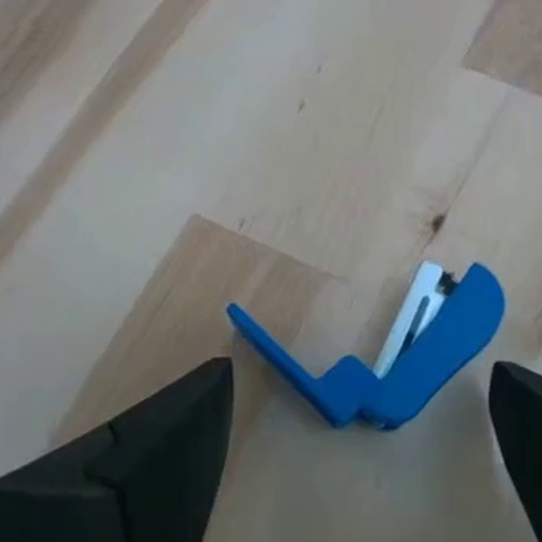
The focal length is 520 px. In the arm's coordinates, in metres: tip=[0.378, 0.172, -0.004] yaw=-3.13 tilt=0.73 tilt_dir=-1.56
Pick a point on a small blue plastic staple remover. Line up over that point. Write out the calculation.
Small blue plastic staple remover: pixel (386, 359)
Spot straight below the gripper: (364, 381)
Error right in the picture ~ 0.004 m
Error up in the picture ~ 0.003 m
Picture right, in the arm's axes = (cos(yaw), sin(yaw)) = (cos(-3.13), sin(-3.13)) = (-1.000, -0.012)
Picture up, in the arm's axes = (-sin(yaw), cos(yaw)) = (0.012, -1.000)
Move = error right * picture right + error up * picture up = 0.004 * (-1.000, -0.012) + 0.003 * (0.012, -1.000) = (-0.004, -0.003) m
New position = tip + move = (0.378, 0.172) + (-0.004, -0.003) = (0.374, 0.169) m
Length of the move = sqrt((-0.004)**2 + (-0.003)**2) = 0.005 m
Lined up already (within 0.02 m)? 0.005 < 0.02, so yes
